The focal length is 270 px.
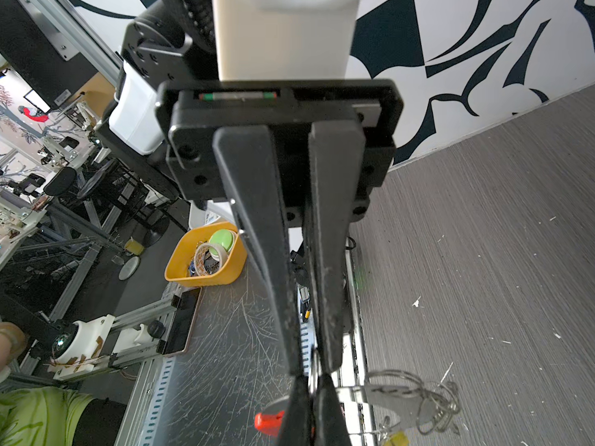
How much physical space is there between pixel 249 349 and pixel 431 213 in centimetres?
45.0

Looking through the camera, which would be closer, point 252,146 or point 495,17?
point 252,146

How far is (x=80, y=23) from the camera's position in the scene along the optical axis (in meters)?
0.528

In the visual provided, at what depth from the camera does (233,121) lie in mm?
98

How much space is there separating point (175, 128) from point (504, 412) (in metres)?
0.449

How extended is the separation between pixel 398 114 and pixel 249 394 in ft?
1.750

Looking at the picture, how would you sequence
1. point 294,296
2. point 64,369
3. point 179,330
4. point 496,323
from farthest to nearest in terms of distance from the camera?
point 64,369 → point 179,330 → point 496,323 → point 294,296

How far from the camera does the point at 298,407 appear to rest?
75mm

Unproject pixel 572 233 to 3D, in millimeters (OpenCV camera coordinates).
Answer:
(413, 15, 387)

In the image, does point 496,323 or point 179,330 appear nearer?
point 496,323

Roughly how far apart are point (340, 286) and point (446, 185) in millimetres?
555

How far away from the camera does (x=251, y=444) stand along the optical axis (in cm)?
45.1

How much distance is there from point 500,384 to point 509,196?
0.977 feet

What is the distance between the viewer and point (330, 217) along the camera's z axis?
0.091 m

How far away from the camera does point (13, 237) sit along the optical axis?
247.6 centimetres

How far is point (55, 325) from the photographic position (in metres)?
0.777

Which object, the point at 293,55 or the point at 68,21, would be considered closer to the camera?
the point at 293,55

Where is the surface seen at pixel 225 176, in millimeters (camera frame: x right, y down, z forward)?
(-24, -14, 94)

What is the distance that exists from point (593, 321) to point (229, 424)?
1.874 feet

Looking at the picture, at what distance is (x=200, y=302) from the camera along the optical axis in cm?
72.3

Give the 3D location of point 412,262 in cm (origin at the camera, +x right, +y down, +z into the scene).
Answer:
(21.4, 6.9, 49.3)

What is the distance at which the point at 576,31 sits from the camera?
20.09 inches

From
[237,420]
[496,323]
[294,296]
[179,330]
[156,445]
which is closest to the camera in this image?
[294,296]
